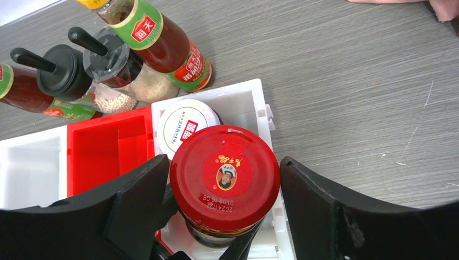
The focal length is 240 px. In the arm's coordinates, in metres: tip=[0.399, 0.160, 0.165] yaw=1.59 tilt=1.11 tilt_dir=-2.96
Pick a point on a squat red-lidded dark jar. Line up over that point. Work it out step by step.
Squat red-lidded dark jar: at (225, 174)
Spot straight below the gripper: (221, 161)
Error right in the image ≈ 0.007 m
Error up in the image ≈ -0.009 m
Image right, in the arm's axes = (cos(yaw), sin(yaw)) = (cos(1.59), sin(1.59)) = (-0.019, 1.000)
Image up, in the arm's axes = (-sin(yaw), cos(yaw)) = (-1.000, -0.019)
Move = error right × image right + error up × image up = 0.007 × (-0.019, 1.000) + (-0.009) × (-1.000, -0.019) = (0.009, 0.007) m
Goal = tip + move = (0.399, 0.160) + (0.009, 0.007) = (0.408, 0.167) m
Distance to move = √(0.009² + 0.007²) = 0.011 m
Lined up to begin with (within 0.02 m)? 0.011 < 0.02, so yes
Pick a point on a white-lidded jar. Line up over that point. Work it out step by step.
White-lidded jar: at (188, 116)
Spot straight below the gripper: (221, 161)
Error right in the image ≈ -0.048 m
Error up in the image ≈ 0.047 m
Image right, in the arm's axes = (cos(yaw), sin(yaw)) = (cos(1.59), sin(1.59)) = (-0.019, 1.000)
Image up, in the arm's axes = (-sin(yaw), cos(yaw)) = (-1.000, -0.019)
Move = error right × image right + error up × image up = -0.048 × (-0.019, 1.000) + 0.047 × (-1.000, -0.019) = (-0.046, -0.049) m
Goal = tip + move = (0.399, 0.160) + (-0.046, -0.049) = (0.353, 0.111) m
Distance to move = √((-0.046)² + (-0.049)²) = 0.067 m
Lined up to begin with (within 0.02 m)? 0.067 ≥ 0.02, so no
